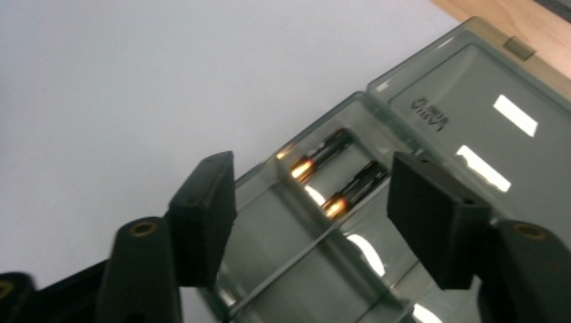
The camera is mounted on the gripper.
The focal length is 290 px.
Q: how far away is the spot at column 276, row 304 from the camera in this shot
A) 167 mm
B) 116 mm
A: A
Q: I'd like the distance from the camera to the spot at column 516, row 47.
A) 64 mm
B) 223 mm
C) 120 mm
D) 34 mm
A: B
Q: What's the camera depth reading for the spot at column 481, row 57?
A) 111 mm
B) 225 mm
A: B
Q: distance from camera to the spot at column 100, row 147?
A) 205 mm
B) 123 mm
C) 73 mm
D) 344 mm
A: A
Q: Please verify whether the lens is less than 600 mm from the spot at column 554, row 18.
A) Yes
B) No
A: A
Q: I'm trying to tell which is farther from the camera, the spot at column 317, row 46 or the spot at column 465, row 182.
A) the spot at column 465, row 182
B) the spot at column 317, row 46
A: B
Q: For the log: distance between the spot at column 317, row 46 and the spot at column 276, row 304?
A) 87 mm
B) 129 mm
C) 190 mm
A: C
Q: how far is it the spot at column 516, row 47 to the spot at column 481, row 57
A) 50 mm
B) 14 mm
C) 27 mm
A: C
